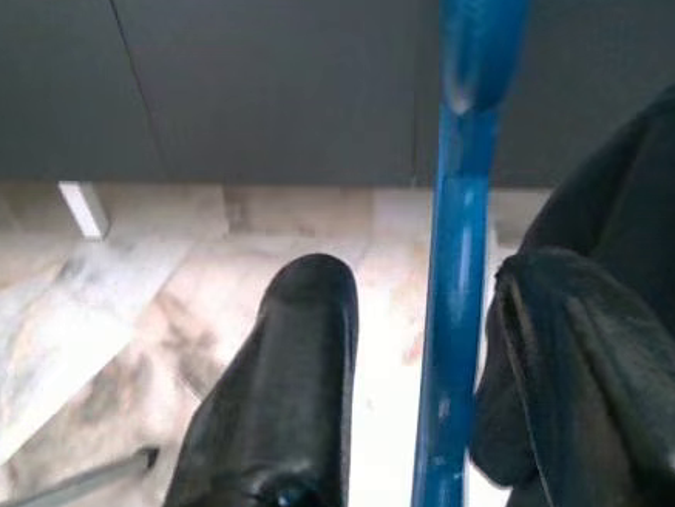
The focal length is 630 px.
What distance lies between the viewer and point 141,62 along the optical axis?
0.84m

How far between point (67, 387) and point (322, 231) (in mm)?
536

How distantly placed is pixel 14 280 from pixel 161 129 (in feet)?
1.71

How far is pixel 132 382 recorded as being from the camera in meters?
1.02

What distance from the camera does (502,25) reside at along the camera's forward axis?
7.7 cm

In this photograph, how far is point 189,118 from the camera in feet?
2.94

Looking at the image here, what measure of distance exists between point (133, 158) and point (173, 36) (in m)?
0.23

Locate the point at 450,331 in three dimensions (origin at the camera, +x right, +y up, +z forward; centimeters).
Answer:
(1.9, -1.3, 10.8)

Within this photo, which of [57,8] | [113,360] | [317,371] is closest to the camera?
[317,371]

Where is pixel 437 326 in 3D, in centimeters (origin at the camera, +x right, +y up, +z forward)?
(1.7, -1.3, 11.0)

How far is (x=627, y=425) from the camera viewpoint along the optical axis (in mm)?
62

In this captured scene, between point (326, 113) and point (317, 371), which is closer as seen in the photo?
point (317, 371)

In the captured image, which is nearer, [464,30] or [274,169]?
[464,30]

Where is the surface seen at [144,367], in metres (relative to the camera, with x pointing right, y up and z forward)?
(-0.321, -0.188, 1.041)

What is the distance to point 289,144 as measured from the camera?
3.000 ft

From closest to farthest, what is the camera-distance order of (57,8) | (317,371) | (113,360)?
(317,371) → (57,8) → (113,360)

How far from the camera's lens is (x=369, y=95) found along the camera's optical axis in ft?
2.76

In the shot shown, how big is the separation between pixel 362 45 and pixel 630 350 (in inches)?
30.69

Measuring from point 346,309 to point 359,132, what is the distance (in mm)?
819

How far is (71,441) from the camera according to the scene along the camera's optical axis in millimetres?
950

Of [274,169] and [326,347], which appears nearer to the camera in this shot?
[326,347]

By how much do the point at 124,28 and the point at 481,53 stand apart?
829 mm

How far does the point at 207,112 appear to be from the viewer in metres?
0.89
